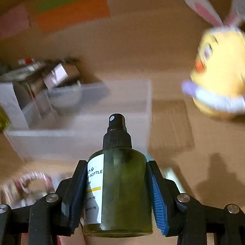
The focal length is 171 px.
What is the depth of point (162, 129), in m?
0.316
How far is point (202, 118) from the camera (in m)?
0.317
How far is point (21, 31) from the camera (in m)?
0.410
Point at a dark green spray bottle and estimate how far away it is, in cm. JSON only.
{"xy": [119, 189], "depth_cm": 8.6}
